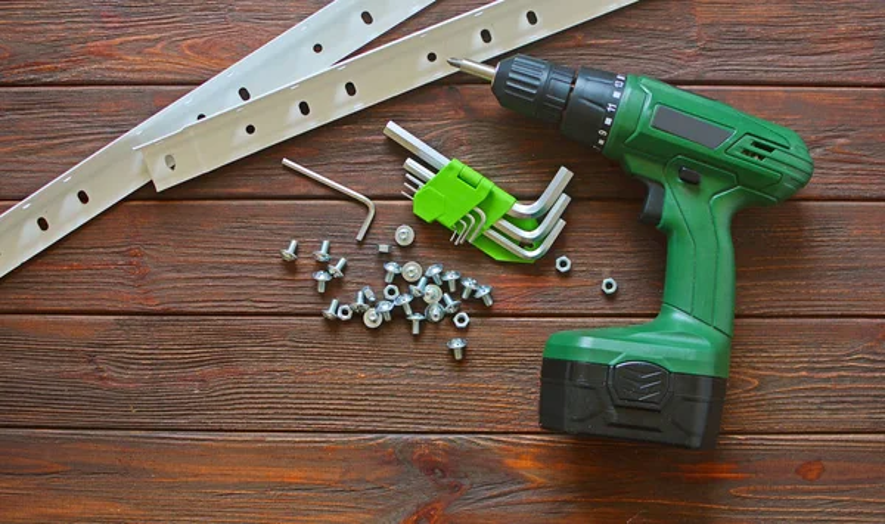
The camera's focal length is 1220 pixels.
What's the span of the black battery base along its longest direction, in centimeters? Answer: Approximately 11.2 centimetres
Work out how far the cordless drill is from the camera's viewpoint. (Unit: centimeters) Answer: Approximately 77.4 centimetres
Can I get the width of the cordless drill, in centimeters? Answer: Approximately 22.6 centimetres
